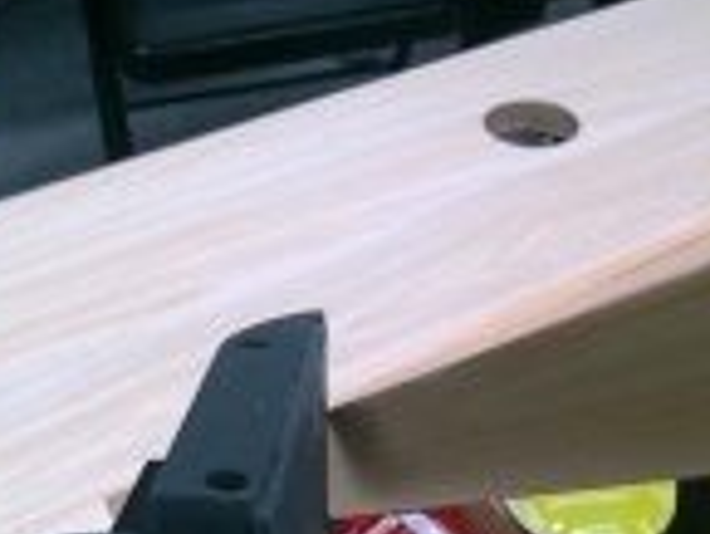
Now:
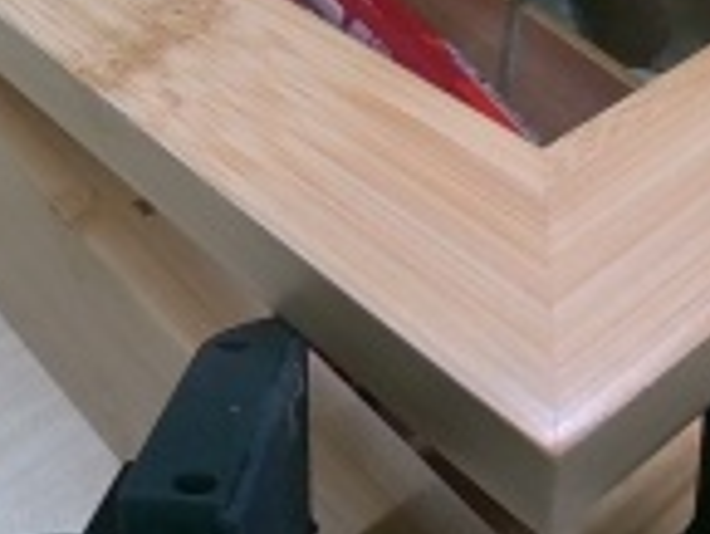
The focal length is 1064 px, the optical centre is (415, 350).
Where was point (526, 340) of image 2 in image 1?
out of view
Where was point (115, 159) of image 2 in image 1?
out of view
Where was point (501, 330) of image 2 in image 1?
out of view
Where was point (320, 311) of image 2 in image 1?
out of view
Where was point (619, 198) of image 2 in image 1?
out of view
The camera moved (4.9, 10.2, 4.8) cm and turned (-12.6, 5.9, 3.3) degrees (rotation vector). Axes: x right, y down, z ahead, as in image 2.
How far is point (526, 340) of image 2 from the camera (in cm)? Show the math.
Match in image 1: out of view, so can't triangulate
Estimated depth: about 8.1 cm
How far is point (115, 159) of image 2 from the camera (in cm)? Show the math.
Match in image 1: out of view, so can't triangulate
Estimated depth: about 10.9 cm
